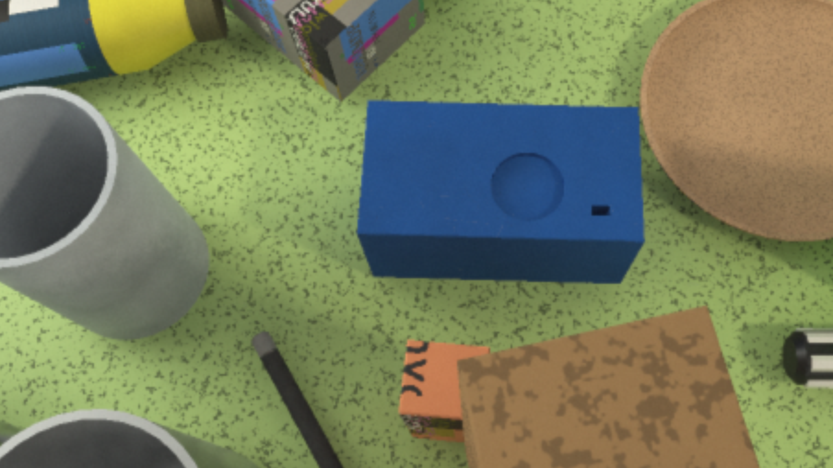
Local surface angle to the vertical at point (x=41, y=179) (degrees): 0 degrees
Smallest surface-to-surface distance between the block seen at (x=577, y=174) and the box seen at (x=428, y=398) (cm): 4.6 cm
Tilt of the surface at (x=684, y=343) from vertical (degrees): 90 degrees
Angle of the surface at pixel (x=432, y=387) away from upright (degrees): 90 degrees
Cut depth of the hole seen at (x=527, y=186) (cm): 0.3 cm
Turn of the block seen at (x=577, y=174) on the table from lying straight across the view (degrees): 3 degrees
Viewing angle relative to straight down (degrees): 20 degrees
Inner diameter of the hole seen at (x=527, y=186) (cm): 3.0 cm
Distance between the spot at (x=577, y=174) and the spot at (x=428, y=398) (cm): 11.2 cm
